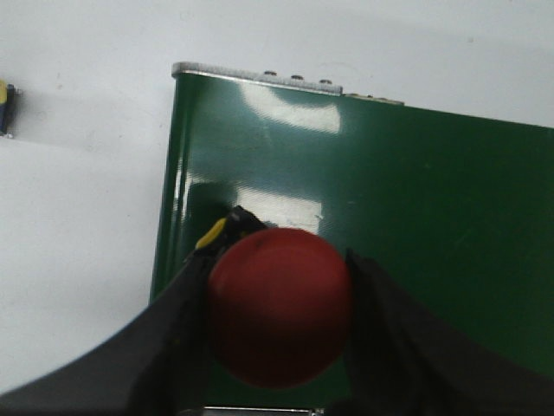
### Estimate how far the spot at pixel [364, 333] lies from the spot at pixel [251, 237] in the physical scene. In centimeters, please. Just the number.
3.7

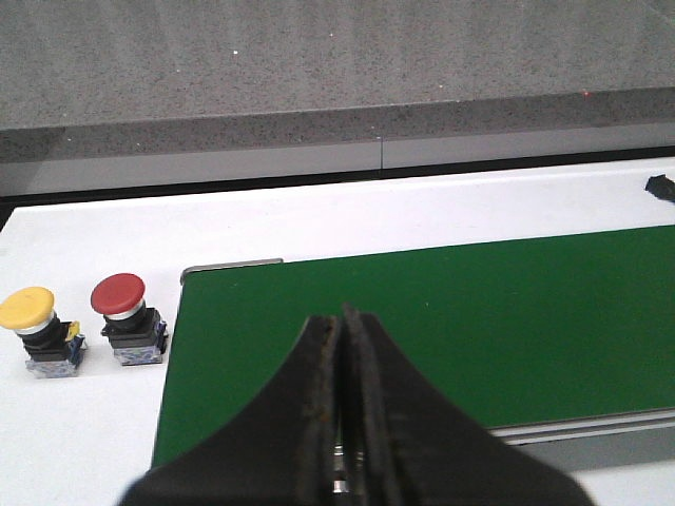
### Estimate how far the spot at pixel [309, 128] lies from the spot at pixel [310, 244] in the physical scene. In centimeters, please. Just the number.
12.3

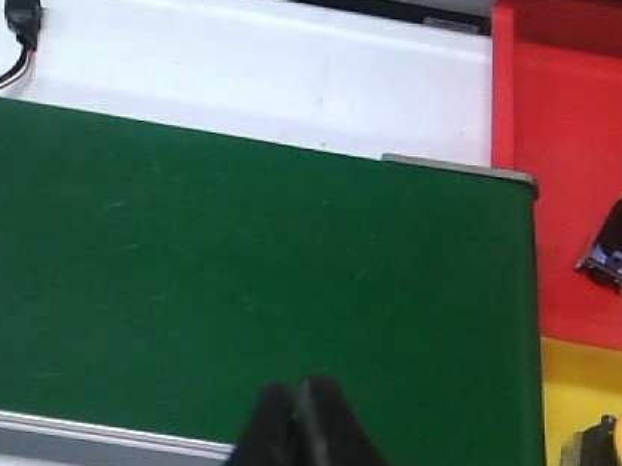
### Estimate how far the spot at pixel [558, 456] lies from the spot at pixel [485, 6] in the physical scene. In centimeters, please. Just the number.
30.1

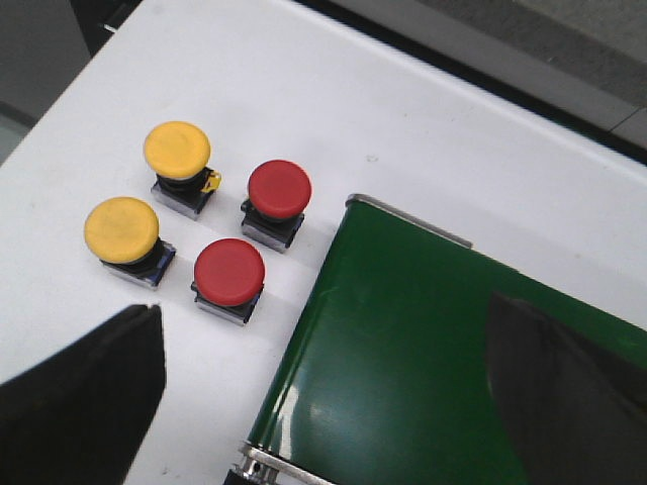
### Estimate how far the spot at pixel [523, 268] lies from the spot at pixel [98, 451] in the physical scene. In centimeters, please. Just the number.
35.7

